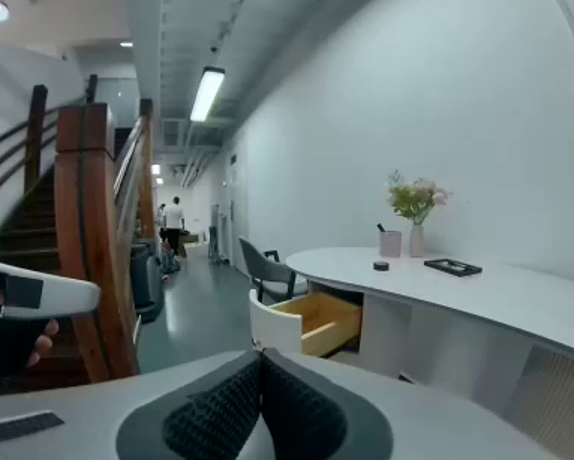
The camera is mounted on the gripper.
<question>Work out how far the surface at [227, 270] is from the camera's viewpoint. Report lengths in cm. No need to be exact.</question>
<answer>Looks like 386 cm.</answer>
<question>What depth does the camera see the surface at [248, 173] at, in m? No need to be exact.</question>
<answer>The camera is 3.04 m from the surface at [248, 173].</answer>
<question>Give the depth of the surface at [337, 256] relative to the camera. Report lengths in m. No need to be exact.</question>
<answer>0.95 m or so.</answer>
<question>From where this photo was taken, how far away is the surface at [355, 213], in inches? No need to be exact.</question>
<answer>Roughly 54 in from the viewpoint.</answer>
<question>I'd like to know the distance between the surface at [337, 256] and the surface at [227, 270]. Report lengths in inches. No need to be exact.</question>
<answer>127 in or so.</answer>
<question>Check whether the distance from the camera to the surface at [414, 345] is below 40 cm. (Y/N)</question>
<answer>N</answer>
